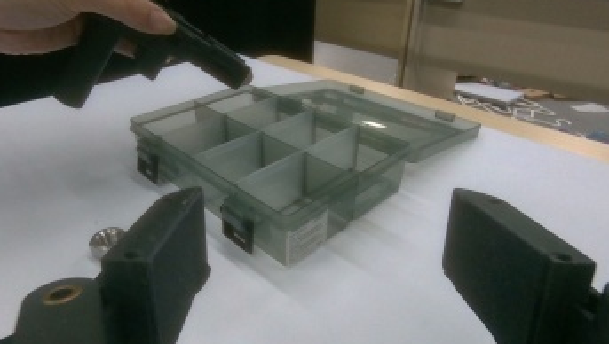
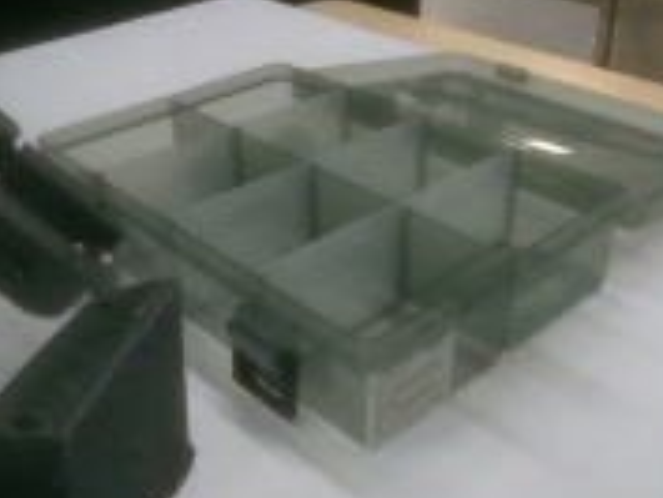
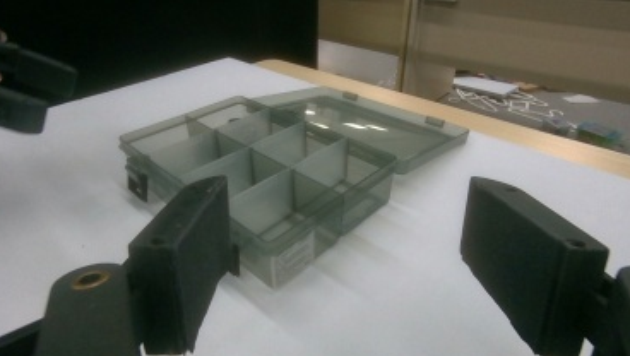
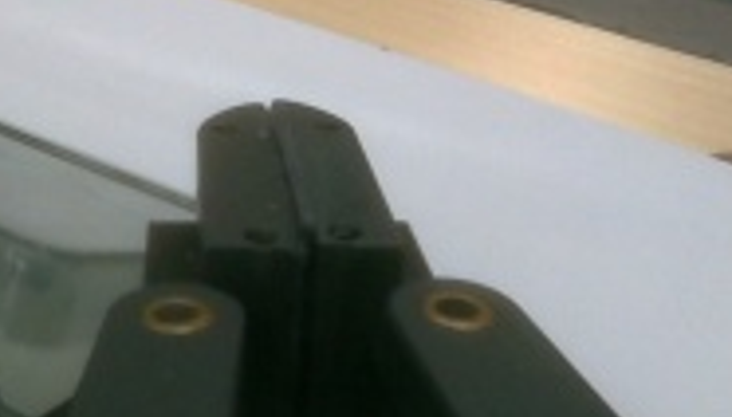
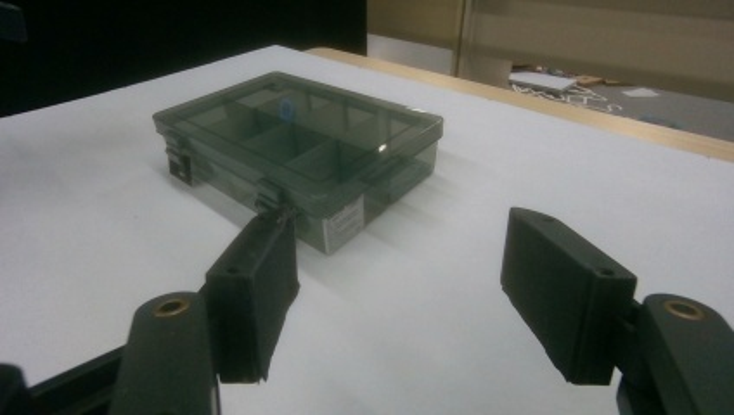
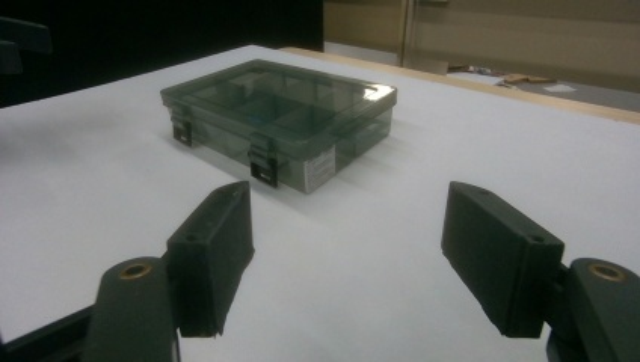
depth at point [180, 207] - 24.8cm.
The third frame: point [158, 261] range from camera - 6.6cm.
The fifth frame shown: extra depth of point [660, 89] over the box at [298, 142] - 103.4cm.
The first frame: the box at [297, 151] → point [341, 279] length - 9.4cm.
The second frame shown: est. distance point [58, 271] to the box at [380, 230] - 10.2cm.
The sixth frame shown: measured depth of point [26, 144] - 34.1cm.
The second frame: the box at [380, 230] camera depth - 27.2cm.
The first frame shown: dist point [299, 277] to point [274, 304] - 2.4cm.
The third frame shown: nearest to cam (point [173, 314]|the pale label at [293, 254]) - Point [173, 314].
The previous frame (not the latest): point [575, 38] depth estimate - 141.2cm.
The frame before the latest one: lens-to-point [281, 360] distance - 18.0cm.
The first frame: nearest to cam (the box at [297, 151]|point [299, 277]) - Point [299, 277].
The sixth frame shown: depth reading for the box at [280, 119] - 26.2cm.
